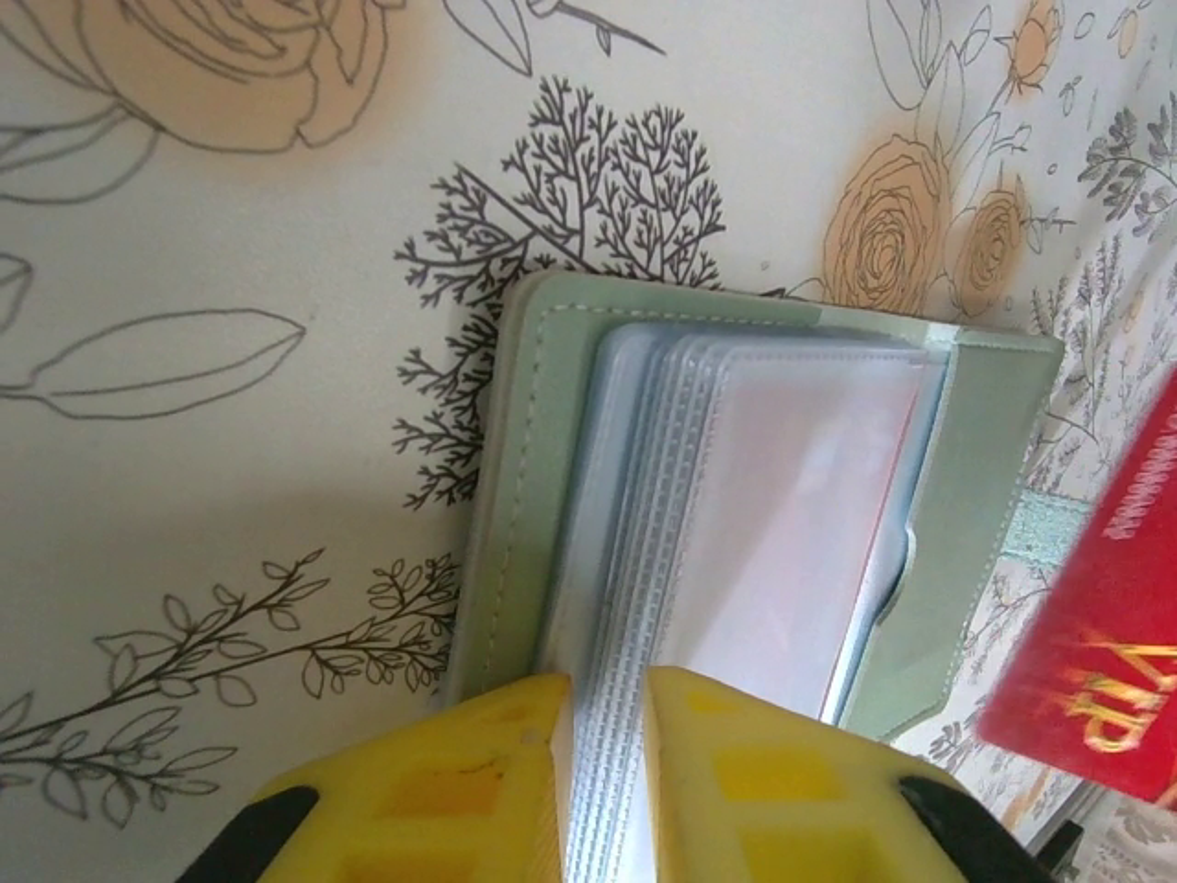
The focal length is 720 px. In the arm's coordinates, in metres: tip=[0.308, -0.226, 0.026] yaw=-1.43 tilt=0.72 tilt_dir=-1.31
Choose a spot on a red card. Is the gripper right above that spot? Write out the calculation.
Red card: pixel (1104, 635)
Spot straight below the gripper: (608, 704)
Offset right in the picture ≈ 0.091 m
Offset up in the picture ≈ -0.016 m, ignoring height (the point only appears above the landing spot because of the viewpoint)
Picture right, in the arm's axes = (cos(yaw), sin(yaw)) = (cos(-1.43), sin(-1.43)) = (0.140, -0.990)
Picture up, in the arm's axes = (-sin(yaw), cos(yaw)) = (0.990, 0.140)
Move = offset right × picture right + offset up × picture up = 0.091 × (0.140, -0.990) + (-0.016) × (0.990, 0.140) = (-0.003, -0.092) m
Goal = tip + move = (0.308, -0.226) + (-0.003, -0.092) = (0.305, -0.318) m
Distance to move = √((-0.003)² + (-0.092)²) = 0.092 m
Lined up (within 0.02 m)? 0.092 ≥ 0.02, so no
